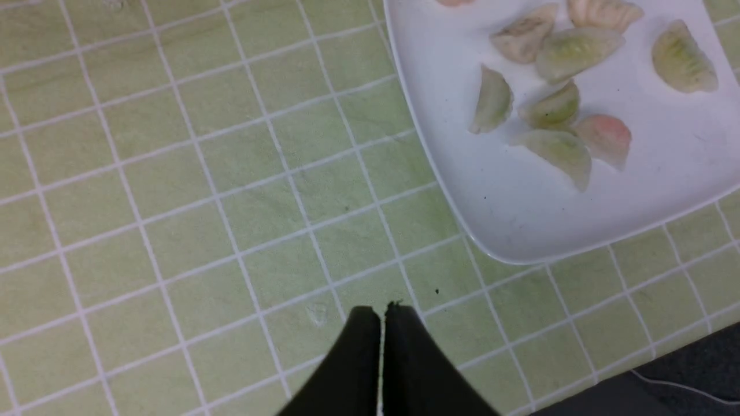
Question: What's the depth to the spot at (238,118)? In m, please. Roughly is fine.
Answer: Maybe 0.34 meters.

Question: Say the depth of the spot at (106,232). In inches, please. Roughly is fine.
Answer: Roughly 13 inches.

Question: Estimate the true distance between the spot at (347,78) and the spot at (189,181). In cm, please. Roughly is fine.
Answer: That's roughly 12 centimeters.

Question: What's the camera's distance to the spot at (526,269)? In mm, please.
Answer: It's about 355 millimeters away.

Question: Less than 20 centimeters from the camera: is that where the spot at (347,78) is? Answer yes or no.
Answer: no

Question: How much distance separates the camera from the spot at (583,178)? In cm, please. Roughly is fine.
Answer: Roughly 36 centimeters.

